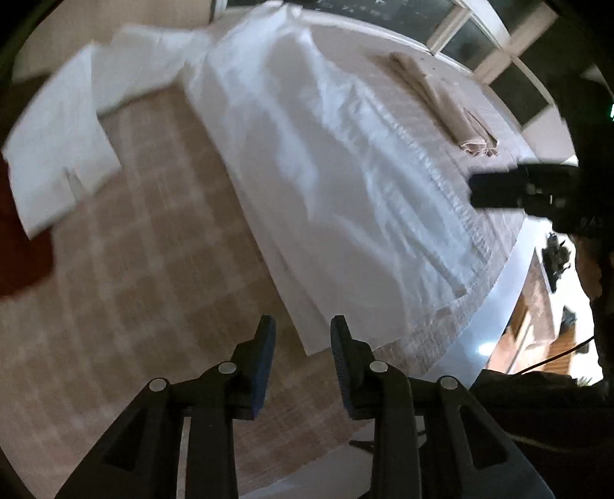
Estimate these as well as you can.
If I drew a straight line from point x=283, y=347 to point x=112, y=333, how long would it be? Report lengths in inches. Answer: About 4.7 inches.
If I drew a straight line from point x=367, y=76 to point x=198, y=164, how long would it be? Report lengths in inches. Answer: About 11.7 inches.
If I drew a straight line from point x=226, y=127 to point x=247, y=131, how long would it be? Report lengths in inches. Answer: About 0.8 inches.
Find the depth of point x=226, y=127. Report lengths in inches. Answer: I'd say 7.0 inches.
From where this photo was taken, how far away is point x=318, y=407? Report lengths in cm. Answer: About 13.8 centimeters.
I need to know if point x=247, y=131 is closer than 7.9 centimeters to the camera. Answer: No.
